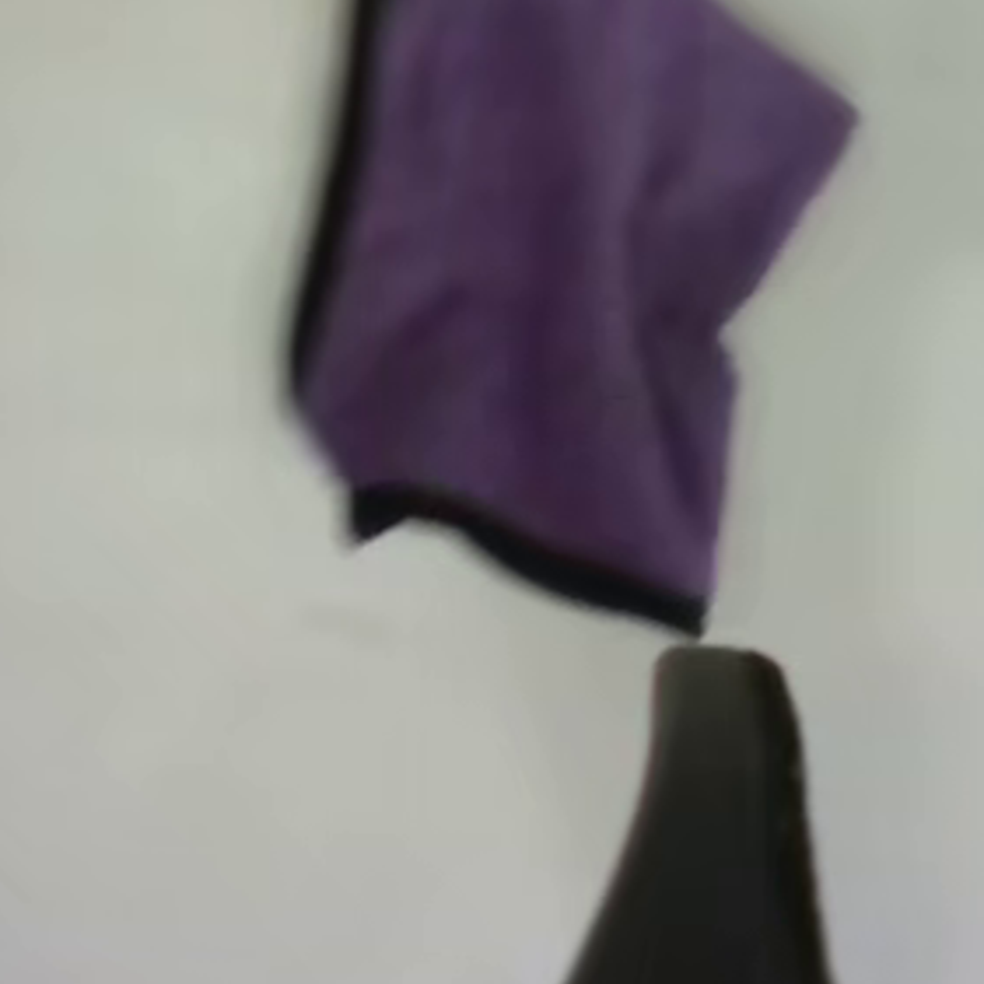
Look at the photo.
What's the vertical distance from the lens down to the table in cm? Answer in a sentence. The lens's height over the table is 41.0 cm.
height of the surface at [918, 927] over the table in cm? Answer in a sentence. Relative to the table, the height of the surface at [918, 927] is 0.0 cm.
